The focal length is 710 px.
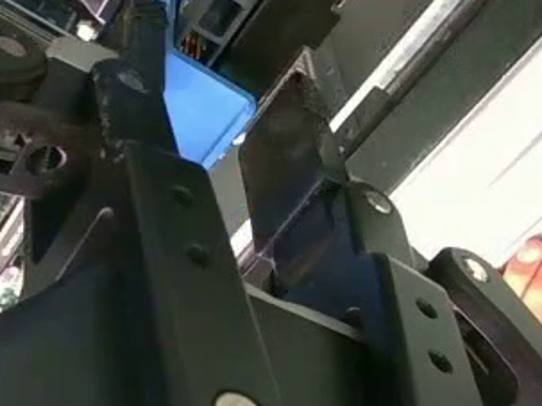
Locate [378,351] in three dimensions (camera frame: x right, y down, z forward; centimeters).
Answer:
(1.3, 1.8, 9.5)

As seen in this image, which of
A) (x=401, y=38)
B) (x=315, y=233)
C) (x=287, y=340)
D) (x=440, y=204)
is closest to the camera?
(x=287, y=340)

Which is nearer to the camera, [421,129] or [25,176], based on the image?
[25,176]

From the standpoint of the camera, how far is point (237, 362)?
0.074 metres

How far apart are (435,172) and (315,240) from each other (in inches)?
12.51

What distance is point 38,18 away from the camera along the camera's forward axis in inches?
12.90

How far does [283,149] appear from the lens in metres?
0.147

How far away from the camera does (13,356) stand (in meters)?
0.069

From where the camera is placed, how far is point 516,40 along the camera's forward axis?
19.2 centimetres

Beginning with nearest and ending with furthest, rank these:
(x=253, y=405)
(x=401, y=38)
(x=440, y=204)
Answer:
1. (x=253, y=405)
2. (x=401, y=38)
3. (x=440, y=204)

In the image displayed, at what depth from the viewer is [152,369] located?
7.1 centimetres

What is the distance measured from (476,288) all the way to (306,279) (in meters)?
0.028

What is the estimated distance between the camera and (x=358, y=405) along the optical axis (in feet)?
0.292

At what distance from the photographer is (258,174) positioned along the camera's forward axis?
0.496 feet

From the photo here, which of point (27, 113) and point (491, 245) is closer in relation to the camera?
point (27, 113)

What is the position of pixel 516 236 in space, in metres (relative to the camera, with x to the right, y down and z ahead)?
(0.148, 0.019, 0.462)

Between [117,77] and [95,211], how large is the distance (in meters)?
0.028

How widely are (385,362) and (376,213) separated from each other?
0.039 metres

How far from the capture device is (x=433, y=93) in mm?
200

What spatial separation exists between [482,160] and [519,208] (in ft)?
0.145

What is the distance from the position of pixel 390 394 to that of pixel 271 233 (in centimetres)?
5.4

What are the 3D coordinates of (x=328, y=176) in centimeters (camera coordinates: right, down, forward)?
(1.0, -0.5, 13.2)

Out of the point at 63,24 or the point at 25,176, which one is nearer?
the point at 25,176
